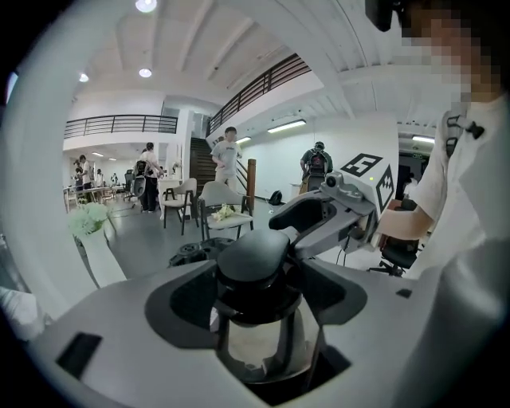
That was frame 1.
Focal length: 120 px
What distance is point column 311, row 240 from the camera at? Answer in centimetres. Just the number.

13

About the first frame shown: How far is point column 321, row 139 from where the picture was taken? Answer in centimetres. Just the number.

263

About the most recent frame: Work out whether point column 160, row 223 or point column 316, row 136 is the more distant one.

point column 316, row 136

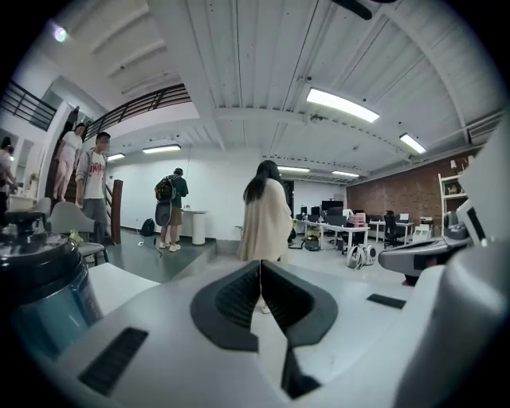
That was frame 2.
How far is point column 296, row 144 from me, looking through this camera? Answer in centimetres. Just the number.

290

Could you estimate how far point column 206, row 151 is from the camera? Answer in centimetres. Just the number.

301

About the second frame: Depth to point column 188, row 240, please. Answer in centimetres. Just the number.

275

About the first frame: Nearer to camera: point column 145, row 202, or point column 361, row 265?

point column 361, row 265

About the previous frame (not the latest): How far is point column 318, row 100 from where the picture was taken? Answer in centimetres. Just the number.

193

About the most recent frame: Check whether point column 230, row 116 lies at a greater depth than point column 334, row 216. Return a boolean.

False

